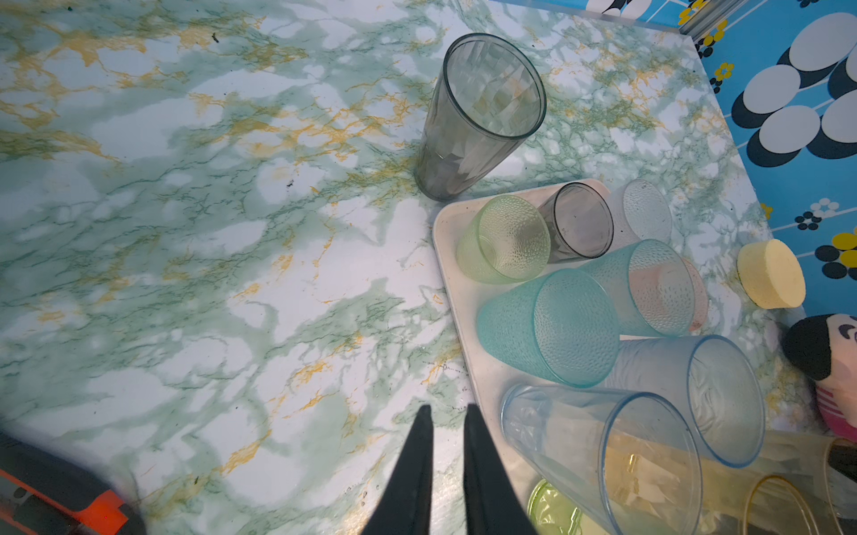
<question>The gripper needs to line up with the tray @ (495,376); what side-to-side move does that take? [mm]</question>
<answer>right: 52 mm</answer>
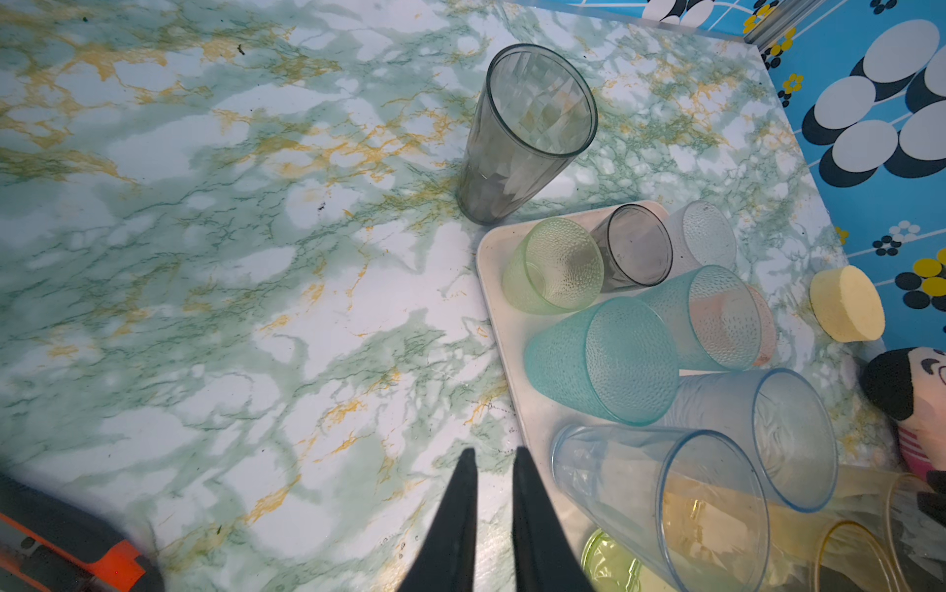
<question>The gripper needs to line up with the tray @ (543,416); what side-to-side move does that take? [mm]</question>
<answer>right: 50 mm</answer>
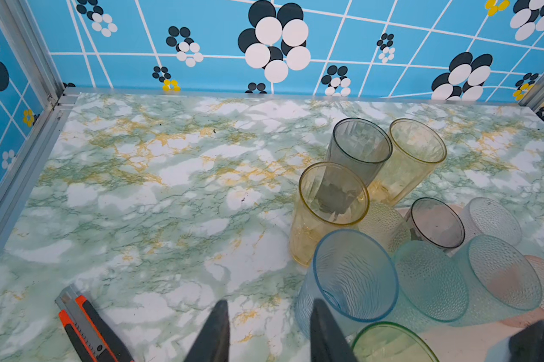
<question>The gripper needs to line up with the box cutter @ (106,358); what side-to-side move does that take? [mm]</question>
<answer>left: 171 mm</answer>
